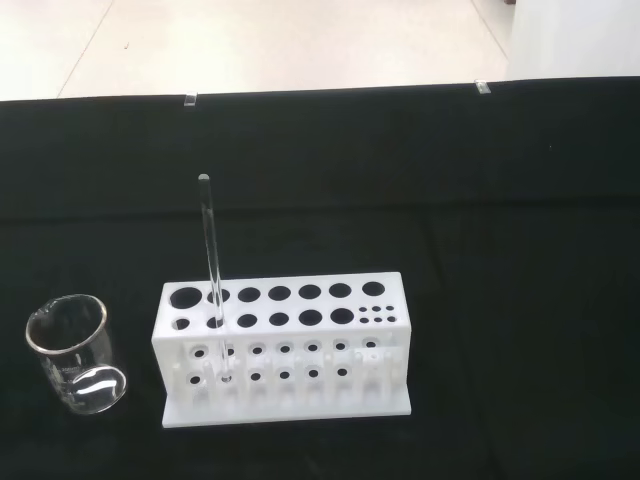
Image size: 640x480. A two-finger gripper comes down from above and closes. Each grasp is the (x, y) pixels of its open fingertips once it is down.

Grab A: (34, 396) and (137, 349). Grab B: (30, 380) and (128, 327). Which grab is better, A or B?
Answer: B

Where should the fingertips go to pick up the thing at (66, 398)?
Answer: [[23, 364], [123, 321]]

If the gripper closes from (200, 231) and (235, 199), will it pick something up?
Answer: Yes

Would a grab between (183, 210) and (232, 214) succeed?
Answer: Yes

